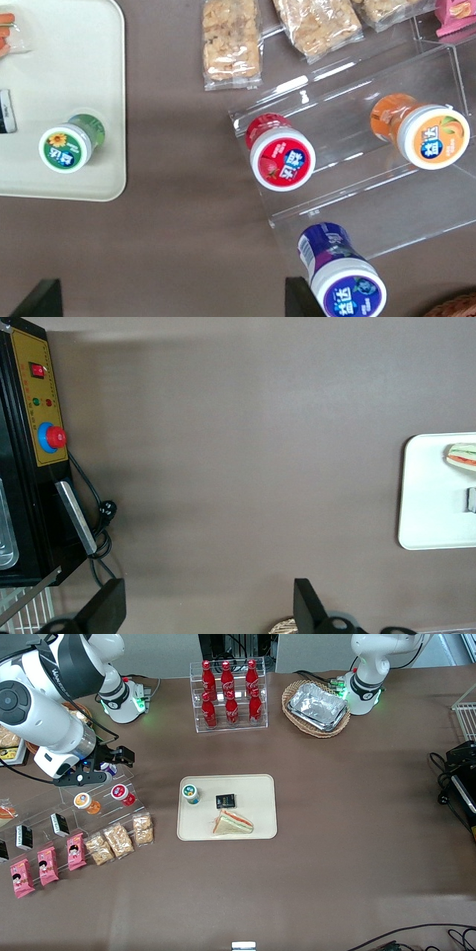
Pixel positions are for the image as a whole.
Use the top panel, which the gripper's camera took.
- the tray @ [59, 41] axial distance ahead of gripper: 33.0 cm
- required lateral move for the tray @ [59, 41]: left
